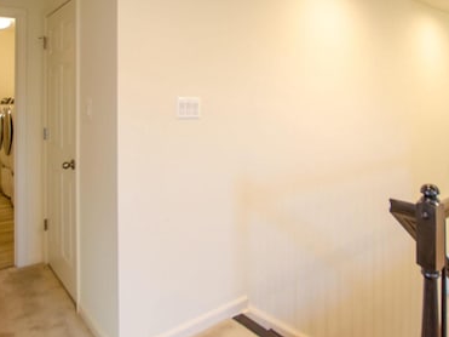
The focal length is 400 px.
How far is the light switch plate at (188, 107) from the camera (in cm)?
225.8
